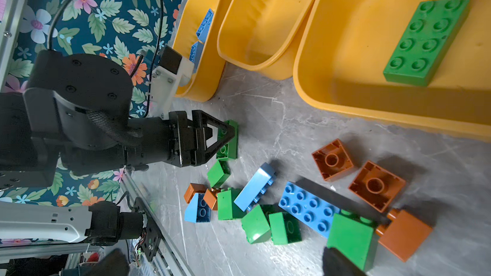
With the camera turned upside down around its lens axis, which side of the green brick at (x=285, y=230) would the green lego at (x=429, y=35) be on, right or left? left
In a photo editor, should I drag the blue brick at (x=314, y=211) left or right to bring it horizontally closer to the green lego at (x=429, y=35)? right
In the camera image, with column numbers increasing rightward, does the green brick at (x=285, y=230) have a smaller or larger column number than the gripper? larger
